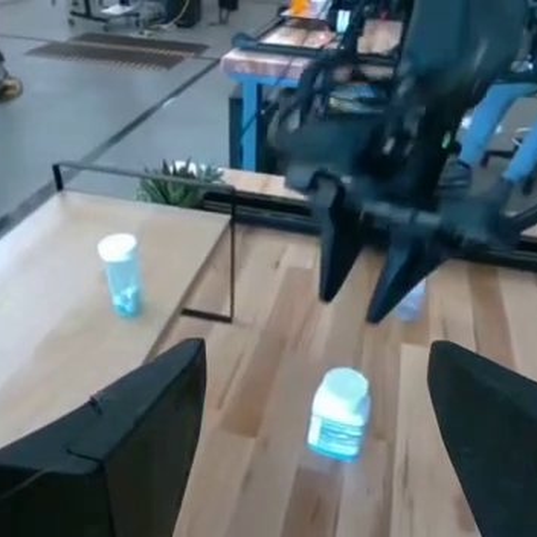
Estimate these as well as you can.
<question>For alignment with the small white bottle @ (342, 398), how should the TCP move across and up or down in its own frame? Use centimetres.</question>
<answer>4.0 centimetres to the right; 18.2 centimetres down</answer>
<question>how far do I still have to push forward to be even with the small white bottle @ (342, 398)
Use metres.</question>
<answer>0.261 metres</answer>
